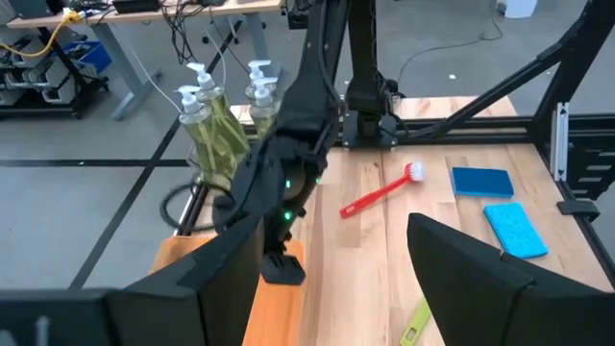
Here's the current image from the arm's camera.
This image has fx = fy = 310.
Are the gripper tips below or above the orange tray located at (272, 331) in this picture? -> The gripper tips appear above the orange tray located at (272, 331) in the picture.
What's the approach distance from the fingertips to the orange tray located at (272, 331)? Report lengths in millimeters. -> About 279 mm, forward only.
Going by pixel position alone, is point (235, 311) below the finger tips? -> Yes.
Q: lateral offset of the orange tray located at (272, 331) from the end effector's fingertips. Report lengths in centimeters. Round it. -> Approximately 7 cm to the left.
